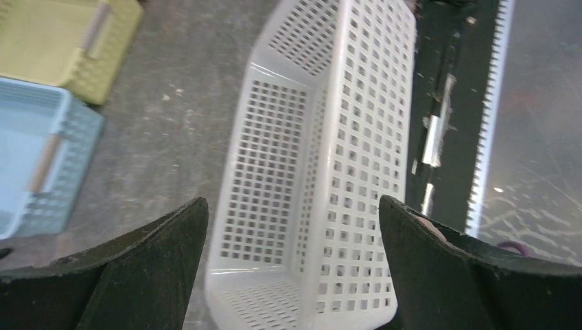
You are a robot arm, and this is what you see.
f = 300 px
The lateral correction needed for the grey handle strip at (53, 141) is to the left.
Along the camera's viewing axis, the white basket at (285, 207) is 14.9 in out.
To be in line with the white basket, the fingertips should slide 0.4 in to the left.
